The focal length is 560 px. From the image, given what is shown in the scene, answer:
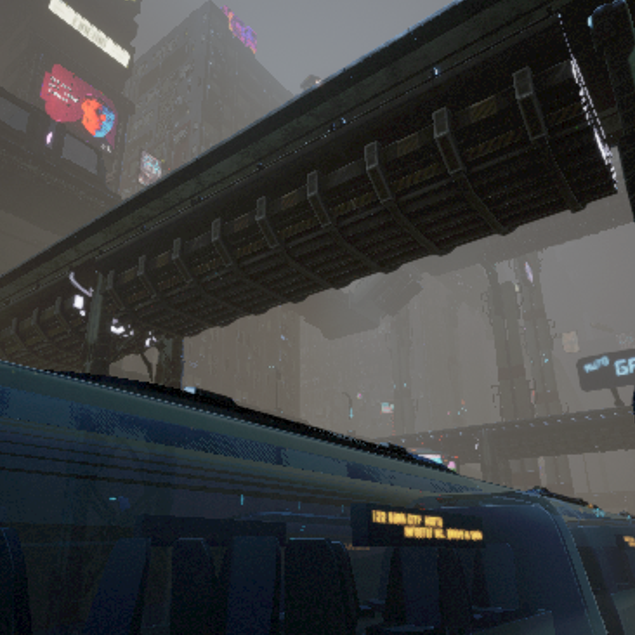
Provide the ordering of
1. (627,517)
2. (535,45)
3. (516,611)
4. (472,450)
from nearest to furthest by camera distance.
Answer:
(516,611) → (535,45) → (627,517) → (472,450)

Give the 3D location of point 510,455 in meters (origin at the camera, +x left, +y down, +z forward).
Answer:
(-12.80, 9.27, 37.09)

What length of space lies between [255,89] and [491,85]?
218ft

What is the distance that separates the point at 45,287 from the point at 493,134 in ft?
43.9

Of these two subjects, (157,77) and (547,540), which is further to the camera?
(157,77)

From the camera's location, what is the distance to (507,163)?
31.0ft

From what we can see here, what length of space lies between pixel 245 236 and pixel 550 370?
51.7m

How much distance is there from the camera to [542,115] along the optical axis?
883cm

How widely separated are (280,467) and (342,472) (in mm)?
35151

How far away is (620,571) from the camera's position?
10705 mm

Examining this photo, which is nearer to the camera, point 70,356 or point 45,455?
point 70,356

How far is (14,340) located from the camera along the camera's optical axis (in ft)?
58.7

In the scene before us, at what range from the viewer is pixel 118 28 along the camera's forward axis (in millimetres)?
53215

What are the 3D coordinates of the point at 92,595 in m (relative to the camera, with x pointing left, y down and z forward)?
(11.08, 13.70, 26.04)

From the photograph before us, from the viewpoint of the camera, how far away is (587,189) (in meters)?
10.2

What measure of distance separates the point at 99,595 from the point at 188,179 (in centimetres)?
1028

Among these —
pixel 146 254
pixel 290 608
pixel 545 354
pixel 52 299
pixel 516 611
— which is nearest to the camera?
pixel 290 608

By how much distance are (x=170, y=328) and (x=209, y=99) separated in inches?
1962

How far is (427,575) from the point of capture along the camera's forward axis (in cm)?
463

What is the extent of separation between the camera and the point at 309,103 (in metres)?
10.7

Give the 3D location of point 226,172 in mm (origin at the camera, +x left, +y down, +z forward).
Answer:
(2059, -3194, 12494)

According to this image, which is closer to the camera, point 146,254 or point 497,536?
point 497,536

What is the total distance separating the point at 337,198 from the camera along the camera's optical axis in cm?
1093
